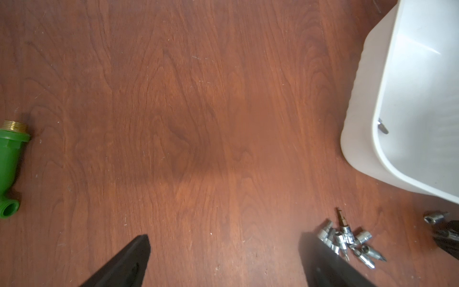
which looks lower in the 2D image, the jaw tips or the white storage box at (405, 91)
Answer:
In the 2D image, the jaw tips appear lower than the white storage box at (405, 91).
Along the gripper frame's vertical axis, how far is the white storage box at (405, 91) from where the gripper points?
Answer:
About 4.7cm up.
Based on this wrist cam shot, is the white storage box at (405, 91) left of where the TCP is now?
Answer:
No
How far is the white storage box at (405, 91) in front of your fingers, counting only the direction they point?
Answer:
Roughly 19.9cm ahead of the tips.
